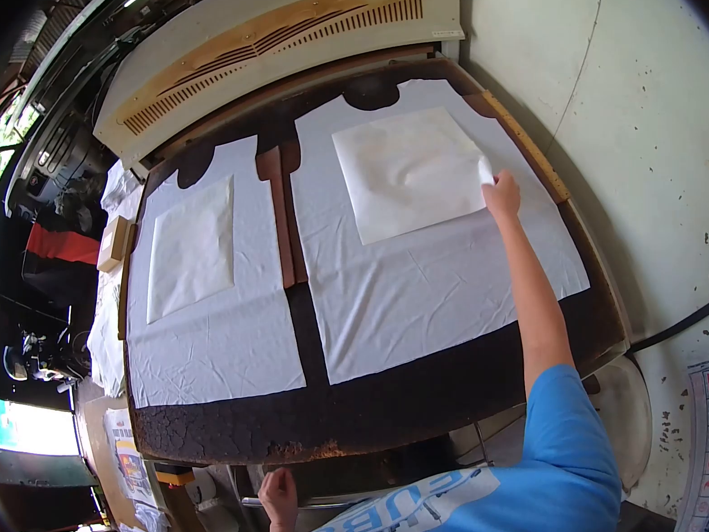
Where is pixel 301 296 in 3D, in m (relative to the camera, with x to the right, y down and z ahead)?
(-0.101, 0.059, 0.526)

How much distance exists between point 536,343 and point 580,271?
0.279m

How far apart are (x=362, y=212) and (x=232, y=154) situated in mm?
492

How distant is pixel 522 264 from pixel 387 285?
241 millimetres

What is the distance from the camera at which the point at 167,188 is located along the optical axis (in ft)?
2.546

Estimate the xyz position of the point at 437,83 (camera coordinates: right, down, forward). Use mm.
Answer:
(247, -564, 691)

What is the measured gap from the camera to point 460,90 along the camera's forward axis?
2.187 ft

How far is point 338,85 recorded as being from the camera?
77.4 centimetres

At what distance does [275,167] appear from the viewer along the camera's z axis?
0.669 metres

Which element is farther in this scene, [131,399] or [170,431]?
[131,399]

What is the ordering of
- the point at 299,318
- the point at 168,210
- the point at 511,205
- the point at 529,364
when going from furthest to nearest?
1. the point at 168,210
2. the point at 299,318
3. the point at 511,205
4. the point at 529,364

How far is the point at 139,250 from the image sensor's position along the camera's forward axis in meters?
0.695

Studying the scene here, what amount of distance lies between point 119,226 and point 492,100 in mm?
1776

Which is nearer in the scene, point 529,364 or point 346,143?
point 529,364

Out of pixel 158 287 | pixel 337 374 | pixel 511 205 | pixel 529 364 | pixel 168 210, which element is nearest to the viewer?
pixel 529 364

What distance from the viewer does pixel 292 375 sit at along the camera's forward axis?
47.6 cm

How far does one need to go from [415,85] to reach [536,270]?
67.2cm

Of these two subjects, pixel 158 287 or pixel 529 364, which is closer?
pixel 529 364

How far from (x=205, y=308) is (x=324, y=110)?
0.634 meters

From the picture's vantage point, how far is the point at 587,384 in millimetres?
530

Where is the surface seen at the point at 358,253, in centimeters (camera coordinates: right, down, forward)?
(0.8, -2.5, 53.3)

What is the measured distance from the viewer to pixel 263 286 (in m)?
0.545

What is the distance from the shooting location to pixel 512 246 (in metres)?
0.374
